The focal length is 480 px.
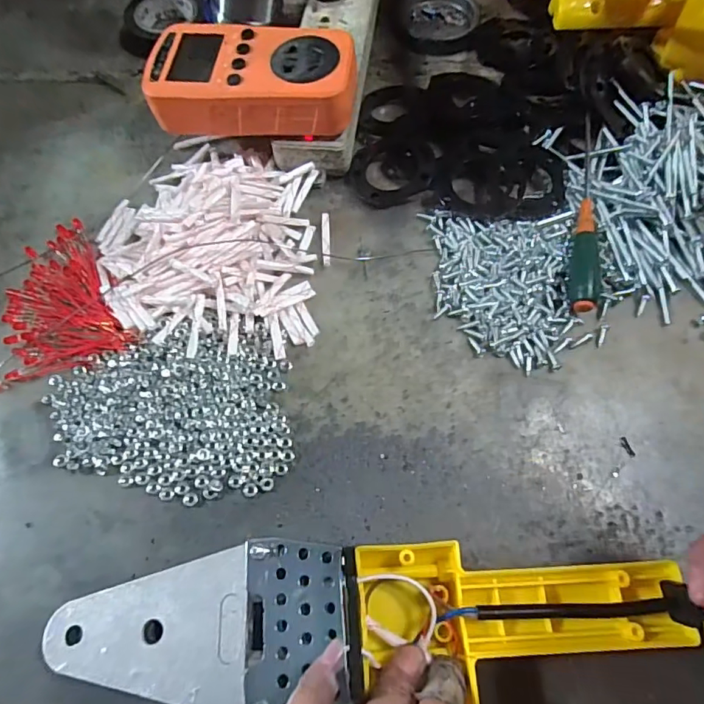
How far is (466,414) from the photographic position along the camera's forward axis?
27.2 centimetres

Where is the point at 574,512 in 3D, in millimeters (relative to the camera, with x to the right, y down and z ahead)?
(114, 82, 249)

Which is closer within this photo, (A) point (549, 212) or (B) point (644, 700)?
(B) point (644, 700)

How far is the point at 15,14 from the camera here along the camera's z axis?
39.6 centimetres

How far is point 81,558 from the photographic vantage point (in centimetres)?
24.3

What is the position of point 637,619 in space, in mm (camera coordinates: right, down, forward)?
(130, 122, 221)

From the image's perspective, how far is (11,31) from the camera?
38.7 cm

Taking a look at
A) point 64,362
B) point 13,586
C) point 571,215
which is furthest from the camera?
point 571,215

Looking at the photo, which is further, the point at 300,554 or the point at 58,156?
the point at 58,156

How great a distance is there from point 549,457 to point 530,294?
9.8cm

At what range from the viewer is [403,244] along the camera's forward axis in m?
0.316

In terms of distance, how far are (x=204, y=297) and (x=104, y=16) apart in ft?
0.973

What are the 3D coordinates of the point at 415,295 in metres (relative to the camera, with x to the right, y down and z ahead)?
(0.040, -0.036, 0.301)

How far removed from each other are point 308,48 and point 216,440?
23.9cm

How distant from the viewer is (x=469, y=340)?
0.287 m

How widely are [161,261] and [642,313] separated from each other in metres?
0.295

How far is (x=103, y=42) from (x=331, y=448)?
1.247ft

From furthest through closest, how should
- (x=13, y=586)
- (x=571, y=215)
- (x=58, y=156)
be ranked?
1. (x=58, y=156)
2. (x=571, y=215)
3. (x=13, y=586)

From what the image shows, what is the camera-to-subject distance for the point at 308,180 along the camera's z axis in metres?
0.325

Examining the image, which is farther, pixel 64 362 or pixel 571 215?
pixel 571 215

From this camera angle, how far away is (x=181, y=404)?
0.270 m

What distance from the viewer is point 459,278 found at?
29.9 centimetres

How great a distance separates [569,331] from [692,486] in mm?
101
